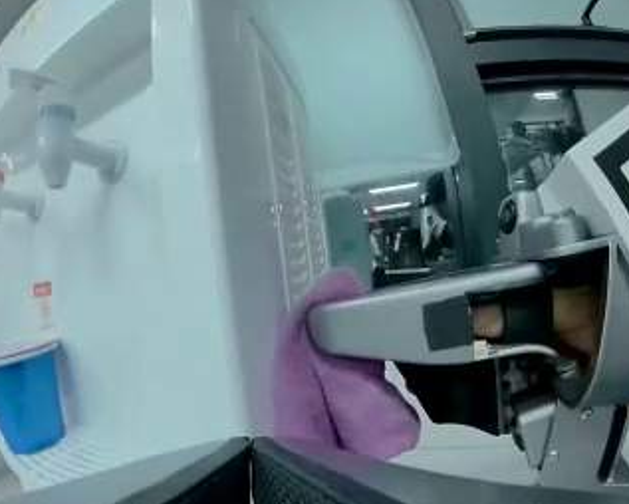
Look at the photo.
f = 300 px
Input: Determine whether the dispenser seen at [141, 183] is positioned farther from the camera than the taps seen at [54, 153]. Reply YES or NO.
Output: YES
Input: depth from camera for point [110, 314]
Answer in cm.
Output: 16.3 centimeters
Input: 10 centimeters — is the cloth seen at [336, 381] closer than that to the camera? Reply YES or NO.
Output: NO
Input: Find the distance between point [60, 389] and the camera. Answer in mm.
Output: 172 millimeters
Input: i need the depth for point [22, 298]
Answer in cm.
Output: 18.8 centimeters
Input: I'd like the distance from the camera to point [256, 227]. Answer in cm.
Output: 15.8 centimeters
